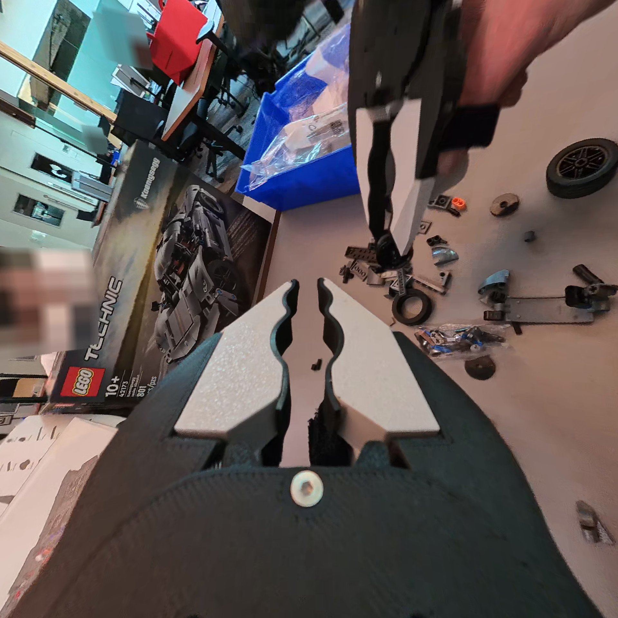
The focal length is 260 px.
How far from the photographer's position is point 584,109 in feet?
0.802

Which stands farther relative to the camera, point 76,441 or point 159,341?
point 159,341

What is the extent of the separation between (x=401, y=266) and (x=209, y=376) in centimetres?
19.5

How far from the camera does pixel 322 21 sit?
7.415 ft

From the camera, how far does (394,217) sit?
191 mm

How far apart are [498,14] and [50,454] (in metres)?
0.570

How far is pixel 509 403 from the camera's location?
0.754 ft

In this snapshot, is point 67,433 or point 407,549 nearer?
point 407,549

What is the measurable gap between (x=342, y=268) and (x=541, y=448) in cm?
28.8

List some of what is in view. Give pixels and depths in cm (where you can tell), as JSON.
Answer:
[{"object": "blue bin", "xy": [301, 173], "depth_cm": 38.2}, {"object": "full wheel", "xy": [582, 167], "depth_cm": 22.0}, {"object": "grey panel assembly", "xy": [548, 309], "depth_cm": 22.5}, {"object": "black tyre ring", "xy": [411, 306]}]

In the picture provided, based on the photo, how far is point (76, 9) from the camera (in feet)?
16.032

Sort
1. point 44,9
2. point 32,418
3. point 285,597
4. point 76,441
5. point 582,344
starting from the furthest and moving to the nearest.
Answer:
point 44,9
point 32,418
point 76,441
point 582,344
point 285,597

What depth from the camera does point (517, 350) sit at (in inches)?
9.26

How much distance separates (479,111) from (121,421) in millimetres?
500

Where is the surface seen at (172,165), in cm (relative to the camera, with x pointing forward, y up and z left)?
(41.4, 23.0, 21.9)

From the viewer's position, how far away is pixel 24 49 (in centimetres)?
475.8

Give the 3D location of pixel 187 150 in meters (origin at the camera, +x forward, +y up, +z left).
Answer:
(2.703, 1.656, 1.267)

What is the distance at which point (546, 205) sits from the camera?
246 mm
